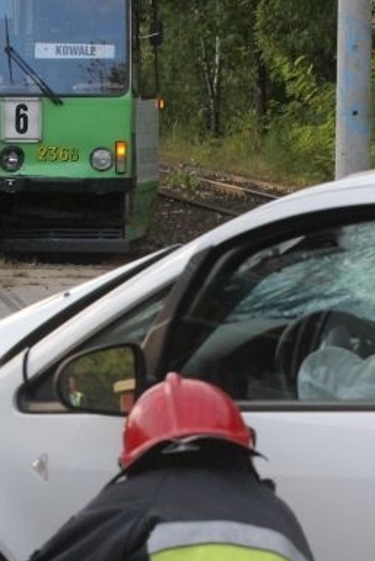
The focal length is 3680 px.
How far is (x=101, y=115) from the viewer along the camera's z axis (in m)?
37.0

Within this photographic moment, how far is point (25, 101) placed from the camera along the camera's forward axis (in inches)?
1438

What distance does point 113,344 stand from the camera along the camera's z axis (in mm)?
9695

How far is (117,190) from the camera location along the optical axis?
3680cm

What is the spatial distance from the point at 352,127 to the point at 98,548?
621 inches

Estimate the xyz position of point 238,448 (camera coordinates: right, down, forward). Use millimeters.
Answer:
(107, 351, 7700)

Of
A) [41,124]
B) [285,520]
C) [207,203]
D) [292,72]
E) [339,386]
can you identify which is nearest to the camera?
[285,520]

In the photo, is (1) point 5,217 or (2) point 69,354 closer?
(2) point 69,354

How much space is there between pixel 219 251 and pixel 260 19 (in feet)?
219

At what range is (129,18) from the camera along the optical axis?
37063 mm

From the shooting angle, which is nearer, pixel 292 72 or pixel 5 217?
pixel 5 217

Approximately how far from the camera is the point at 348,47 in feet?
76.9

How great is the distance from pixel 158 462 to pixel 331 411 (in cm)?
125

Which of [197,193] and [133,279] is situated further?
[197,193]

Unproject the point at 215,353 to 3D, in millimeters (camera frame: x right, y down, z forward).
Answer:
(71, 188, 9471)

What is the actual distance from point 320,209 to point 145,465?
1702mm

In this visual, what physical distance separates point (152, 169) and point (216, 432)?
31.1 meters

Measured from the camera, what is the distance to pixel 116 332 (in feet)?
32.2

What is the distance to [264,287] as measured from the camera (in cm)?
954

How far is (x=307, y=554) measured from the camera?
7688 mm

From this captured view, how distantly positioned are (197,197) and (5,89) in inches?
784

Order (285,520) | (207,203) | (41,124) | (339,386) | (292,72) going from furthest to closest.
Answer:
(292,72), (207,203), (41,124), (339,386), (285,520)

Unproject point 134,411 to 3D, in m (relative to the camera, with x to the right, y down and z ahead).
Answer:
(-0.11, 0.28, 7.81)
